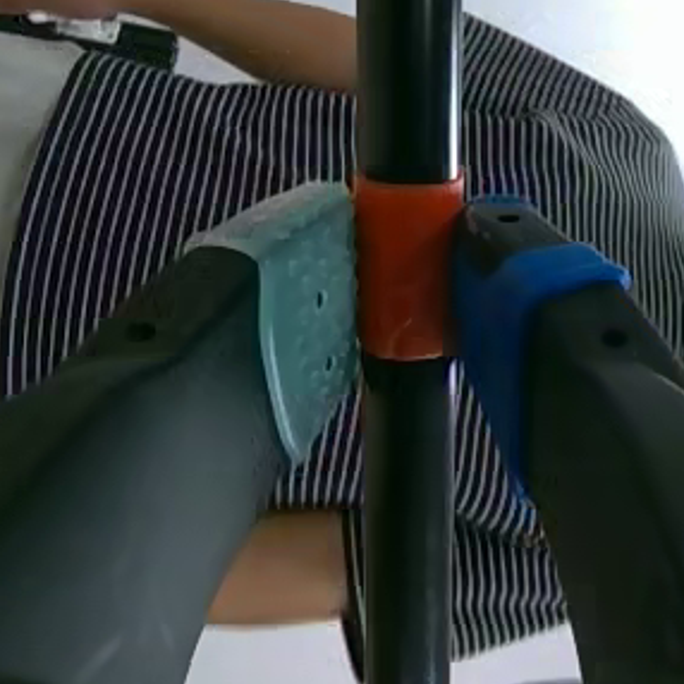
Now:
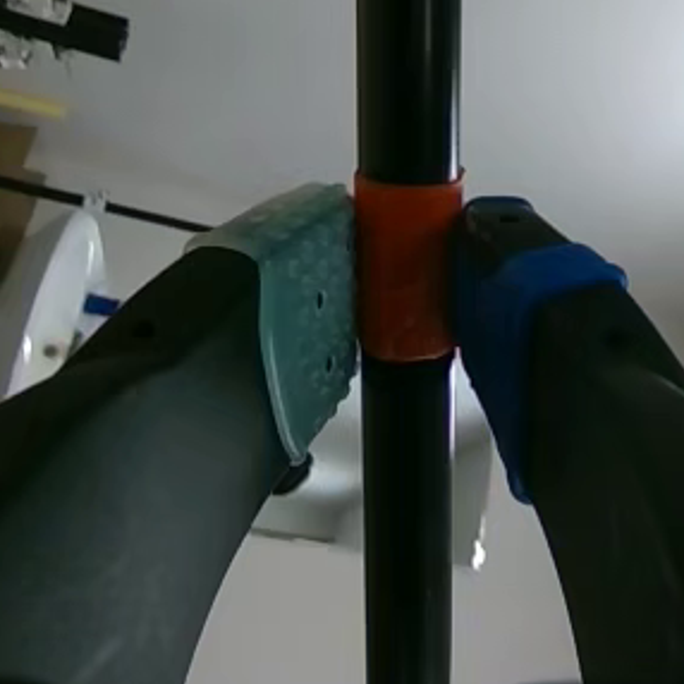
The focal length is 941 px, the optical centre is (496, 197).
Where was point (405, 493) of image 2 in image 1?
on the gripper
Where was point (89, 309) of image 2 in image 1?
hidden
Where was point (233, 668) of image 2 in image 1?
[326, 669]
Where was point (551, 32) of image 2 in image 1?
[605, 12]
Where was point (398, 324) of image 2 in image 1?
moved
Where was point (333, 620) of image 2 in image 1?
hidden
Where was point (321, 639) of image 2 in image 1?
hidden
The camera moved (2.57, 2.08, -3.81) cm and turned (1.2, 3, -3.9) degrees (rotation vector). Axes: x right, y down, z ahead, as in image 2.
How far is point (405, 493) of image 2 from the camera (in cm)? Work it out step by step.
Same point in image 1: it moves with the camera, so can't triangulate
Depth by eye ≈ 12.6 cm
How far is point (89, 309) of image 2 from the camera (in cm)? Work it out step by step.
Same point in image 1: hidden, so can't triangulate
Depth by eye ≈ 218.1 cm
